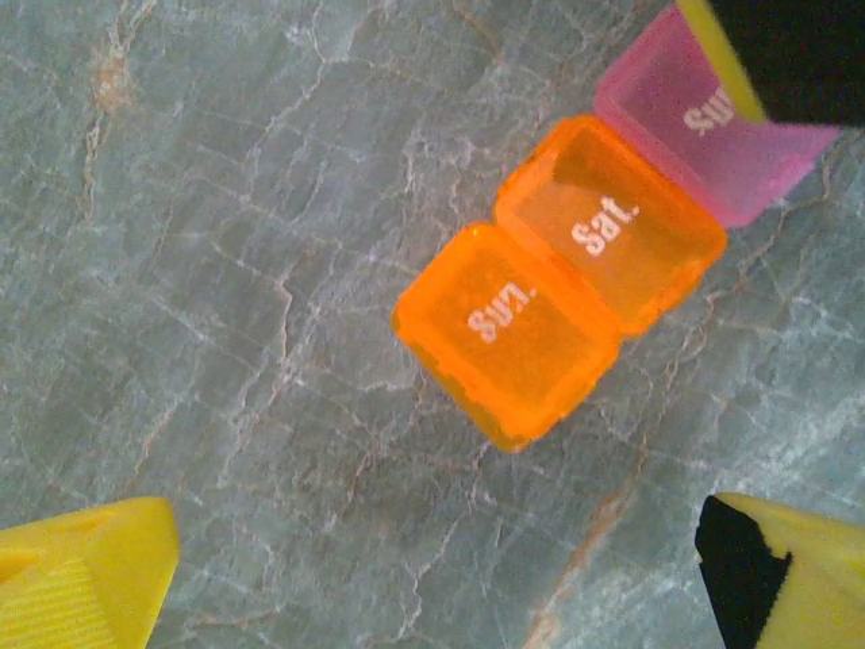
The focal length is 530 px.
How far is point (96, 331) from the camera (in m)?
0.142
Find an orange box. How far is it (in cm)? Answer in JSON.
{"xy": [518, 338], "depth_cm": 10.1}
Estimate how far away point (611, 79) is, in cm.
10.5
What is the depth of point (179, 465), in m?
0.139
